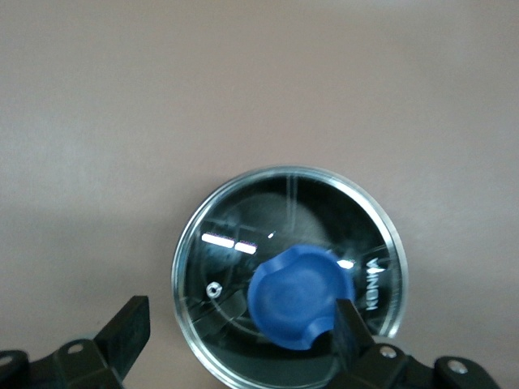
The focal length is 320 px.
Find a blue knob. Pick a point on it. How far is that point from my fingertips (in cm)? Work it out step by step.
Where the fingertips would meet: at (242, 316), depth ≈ 16.4 cm
Blue knob: at (296, 296), depth ≈ 18.3 cm
Forward = object depth - fingertip depth = 18.3 - 16.4 = 1.9 cm
Right of the fingertips ≈ 3.0 cm
Down from the fingertips ≈ -0.5 cm
Distance = √(forward² + right² + down²) = √(1.9² + 3.0² + (-0.5)²) = 3.6 cm
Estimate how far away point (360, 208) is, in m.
0.235
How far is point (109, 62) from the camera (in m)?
0.324
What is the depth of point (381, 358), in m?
0.102
